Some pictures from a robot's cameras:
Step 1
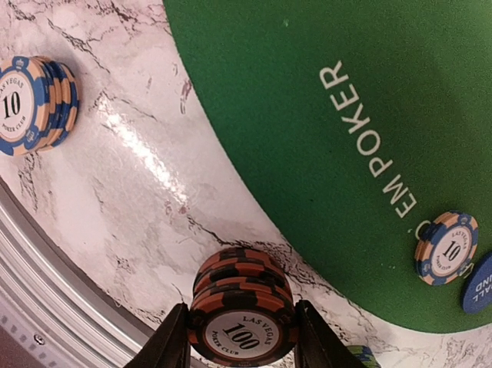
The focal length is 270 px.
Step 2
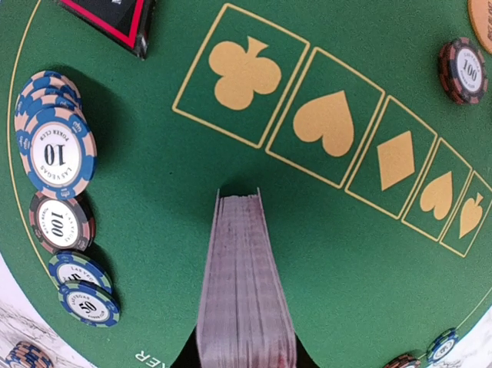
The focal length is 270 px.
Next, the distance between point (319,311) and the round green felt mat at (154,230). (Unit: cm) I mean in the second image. 10.7 cm
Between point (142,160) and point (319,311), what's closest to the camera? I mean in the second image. point (142,160)
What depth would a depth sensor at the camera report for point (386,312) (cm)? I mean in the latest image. 15.0 cm
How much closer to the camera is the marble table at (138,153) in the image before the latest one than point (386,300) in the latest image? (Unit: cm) 4.9 cm
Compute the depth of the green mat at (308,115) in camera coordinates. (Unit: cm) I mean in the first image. 9.1 cm
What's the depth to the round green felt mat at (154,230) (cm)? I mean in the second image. 12.3 cm
